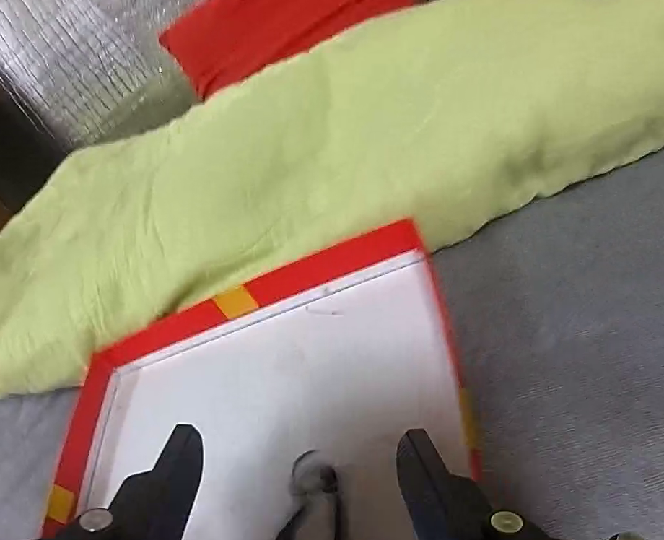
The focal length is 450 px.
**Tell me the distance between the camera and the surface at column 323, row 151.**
Roughly 297 millimeters.

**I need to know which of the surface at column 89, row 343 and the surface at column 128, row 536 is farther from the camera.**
The surface at column 89, row 343.

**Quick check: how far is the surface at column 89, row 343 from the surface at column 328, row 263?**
Roughly 194 millimeters.

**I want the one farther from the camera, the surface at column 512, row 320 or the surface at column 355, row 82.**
The surface at column 355, row 82.

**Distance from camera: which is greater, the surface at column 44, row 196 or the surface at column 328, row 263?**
The surface at column 44, row 196.

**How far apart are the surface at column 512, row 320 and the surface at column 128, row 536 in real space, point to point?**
Roughly 189 millimeters.

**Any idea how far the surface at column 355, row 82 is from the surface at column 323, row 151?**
Roughly 57 millimeters.

